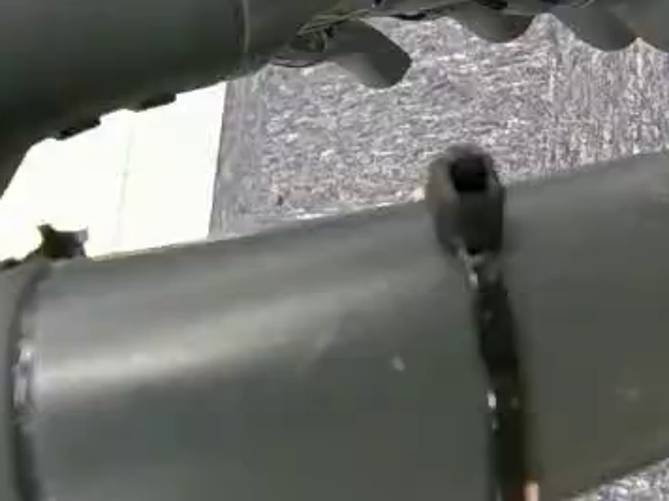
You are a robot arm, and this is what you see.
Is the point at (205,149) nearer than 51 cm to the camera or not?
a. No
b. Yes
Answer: a
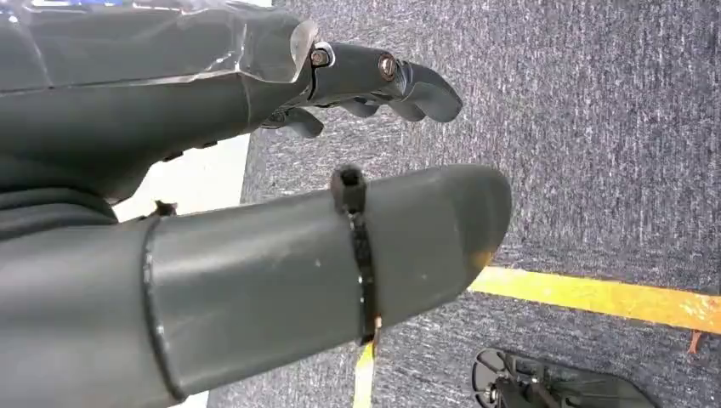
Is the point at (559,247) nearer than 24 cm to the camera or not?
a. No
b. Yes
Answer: a
